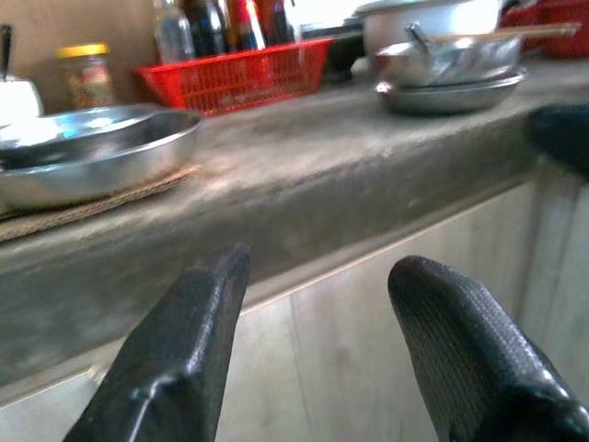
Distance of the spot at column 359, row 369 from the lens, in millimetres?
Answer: 400mm.
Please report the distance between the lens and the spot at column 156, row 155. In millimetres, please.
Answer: 267mm.
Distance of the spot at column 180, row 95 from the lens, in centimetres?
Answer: 54.2cm.
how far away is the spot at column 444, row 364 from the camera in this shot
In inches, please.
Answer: 2.8in.
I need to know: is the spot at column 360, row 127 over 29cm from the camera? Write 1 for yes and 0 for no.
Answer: 1
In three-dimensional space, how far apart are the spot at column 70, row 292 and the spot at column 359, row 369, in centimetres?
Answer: 29.0cm.
